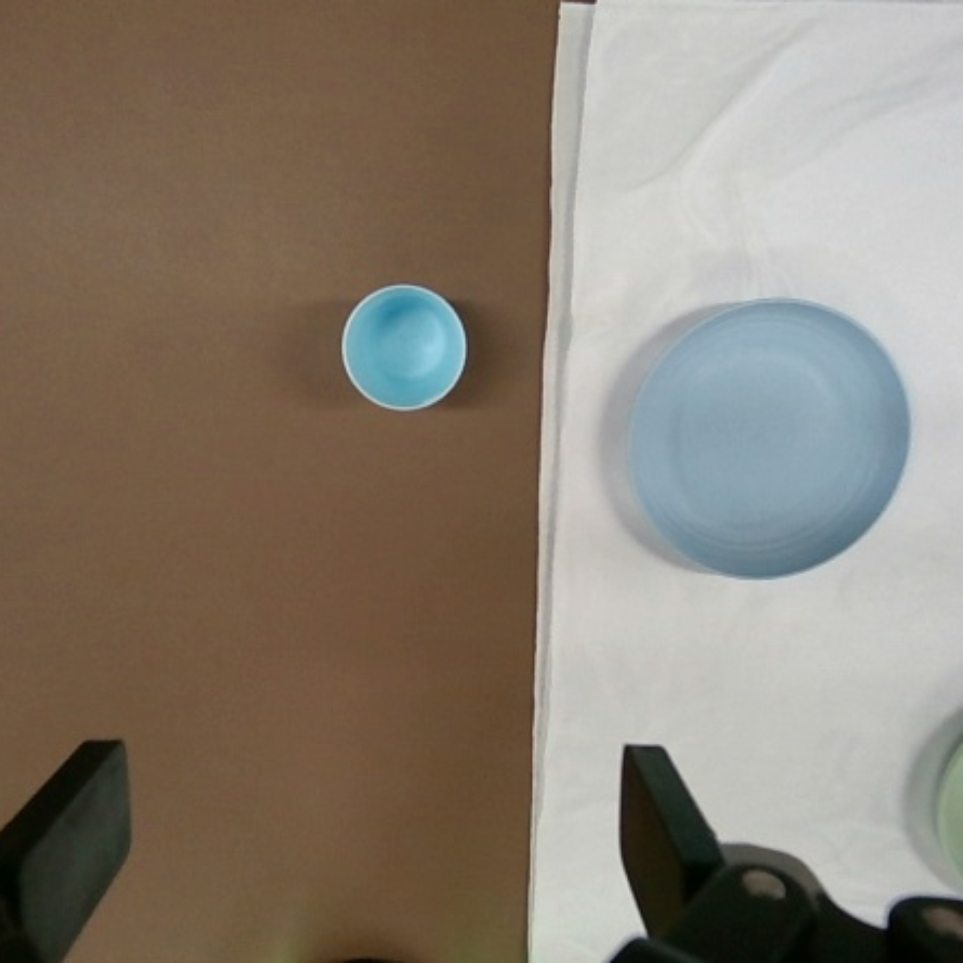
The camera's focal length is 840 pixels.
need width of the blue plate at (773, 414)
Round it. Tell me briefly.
The blue plate at (773, 414) is approximately 8 inches in width.

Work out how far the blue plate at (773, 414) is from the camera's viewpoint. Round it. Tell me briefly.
From the viewpoint of this photo, the blue plate at (773, 414) is 24 inches away.

